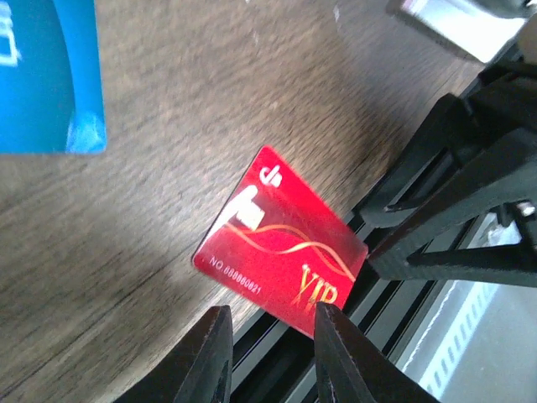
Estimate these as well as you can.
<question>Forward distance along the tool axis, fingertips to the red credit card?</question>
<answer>About 4.4cm</answer>
